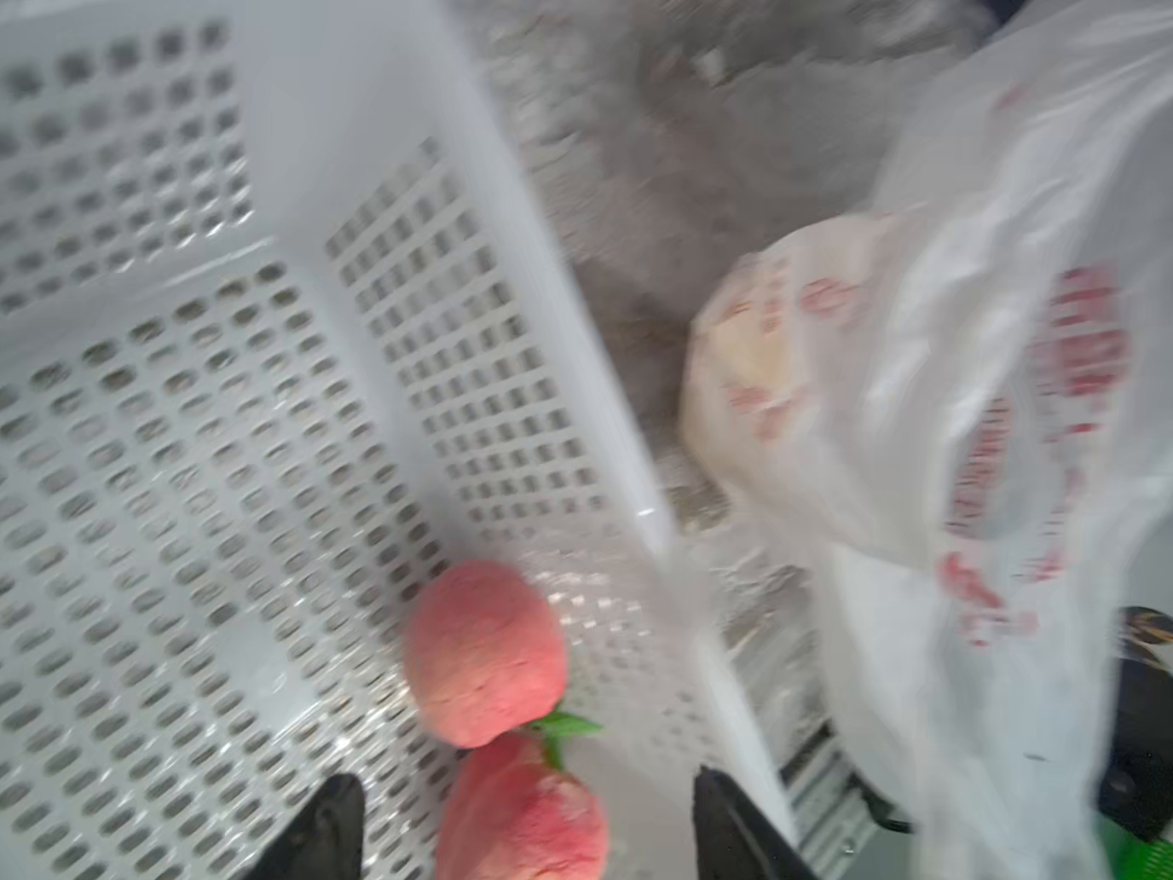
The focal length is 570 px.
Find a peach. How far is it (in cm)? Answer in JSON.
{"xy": [525, 825], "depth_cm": 22.9}
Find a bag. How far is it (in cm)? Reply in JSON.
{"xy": [963, 367], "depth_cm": 15.8}
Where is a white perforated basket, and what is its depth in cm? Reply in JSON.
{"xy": [167, 364], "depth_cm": 21.1}
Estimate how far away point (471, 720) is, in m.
0.213
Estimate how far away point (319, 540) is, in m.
0.239
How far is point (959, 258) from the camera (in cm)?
16.7
